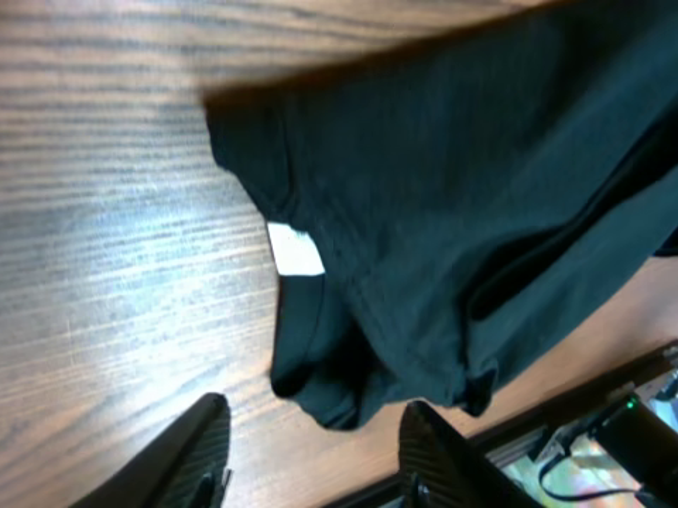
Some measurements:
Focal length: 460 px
Q1. Camera distance of the point at [304, 93] (inches)? Round it.
A1. Approx. 6 inches

Q2. Which sits further from the lens, the point at [304, 147] or the point at [612, 192]?
A2. The point at [612, 192]

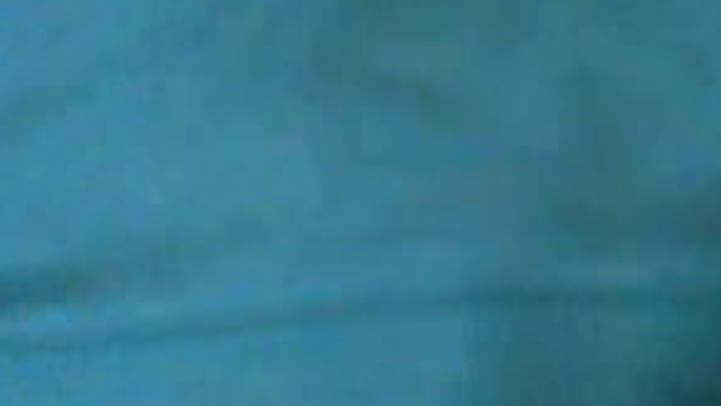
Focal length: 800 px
Q3. Camera distance of the point at [227, 358] (inches)? Round it.
A3. Approx. 10 inches

Q4. Which sits further from the lens, the point at [549, 35] or the point at [131, 390]?
A4. The point at [131, 390]

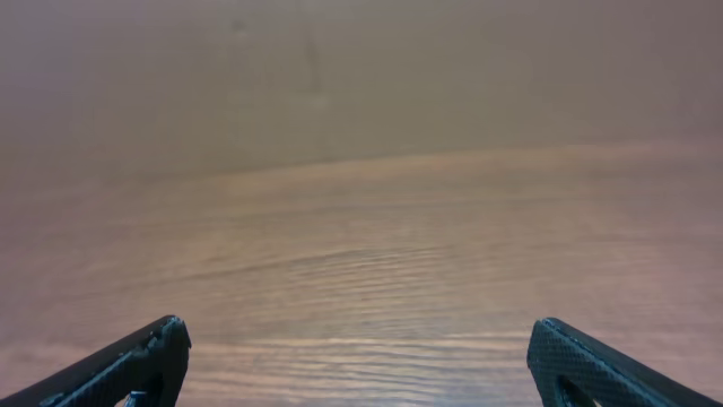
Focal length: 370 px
Q5. Camera distance of the point at [214, 19] (inches)? Round it.
A5. Approx. 21 inches

Q6. Which sits further from the lens, the point at [226, 236] or the point at [476, 353]?
A6. The point at [226, 236]

